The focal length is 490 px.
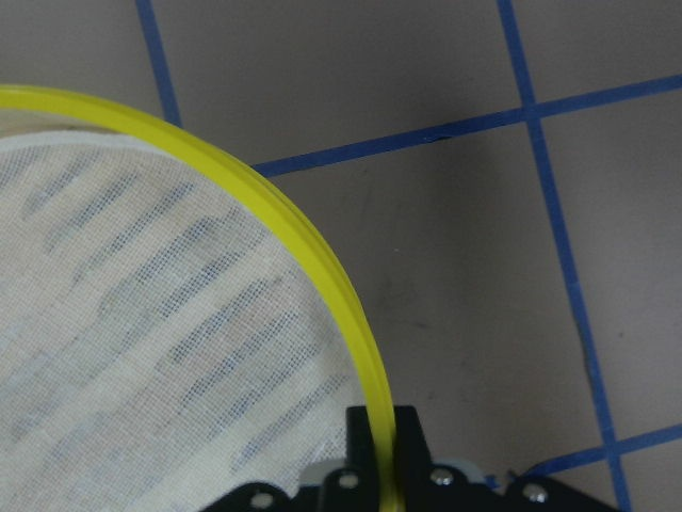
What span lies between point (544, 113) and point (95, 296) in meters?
0.29

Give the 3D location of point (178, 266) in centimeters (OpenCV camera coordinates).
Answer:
(-5.7, 0.5, 16.5)

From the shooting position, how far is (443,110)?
0.33 m

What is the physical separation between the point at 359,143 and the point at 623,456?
0.28 meters

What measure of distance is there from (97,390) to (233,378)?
0.157ft

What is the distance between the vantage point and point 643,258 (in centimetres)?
33.1

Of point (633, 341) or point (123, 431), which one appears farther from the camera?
point (633, 341)

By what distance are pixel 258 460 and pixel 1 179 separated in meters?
0.13

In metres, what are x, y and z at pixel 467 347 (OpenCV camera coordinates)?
(0.079, 0.063, 0.327)

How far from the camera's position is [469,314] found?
32.7 cm

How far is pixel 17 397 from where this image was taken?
0.17 meters

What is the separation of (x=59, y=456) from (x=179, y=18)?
26.8 centimetres

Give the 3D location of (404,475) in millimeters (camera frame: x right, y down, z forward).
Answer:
(14, 54, 119)

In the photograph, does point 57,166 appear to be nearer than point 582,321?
Yes

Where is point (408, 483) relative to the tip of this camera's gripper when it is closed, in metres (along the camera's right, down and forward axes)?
(0.003, -0.007, -0.046)

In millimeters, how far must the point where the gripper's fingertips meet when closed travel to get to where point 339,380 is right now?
23

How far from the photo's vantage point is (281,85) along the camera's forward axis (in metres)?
0.32

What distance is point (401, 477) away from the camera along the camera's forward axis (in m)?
0.12

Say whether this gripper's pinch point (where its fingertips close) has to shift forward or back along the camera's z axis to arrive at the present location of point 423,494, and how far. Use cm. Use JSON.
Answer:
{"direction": "back", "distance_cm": 5.2}

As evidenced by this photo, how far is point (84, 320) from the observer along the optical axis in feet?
0.55

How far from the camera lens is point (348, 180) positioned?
324mm

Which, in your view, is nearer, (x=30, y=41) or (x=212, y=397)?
(x=212, y=397)

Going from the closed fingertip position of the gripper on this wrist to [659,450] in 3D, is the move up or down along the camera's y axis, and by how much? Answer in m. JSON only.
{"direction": "down", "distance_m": 0.074}

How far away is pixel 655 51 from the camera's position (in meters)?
0.33

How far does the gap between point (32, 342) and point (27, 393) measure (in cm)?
1.8
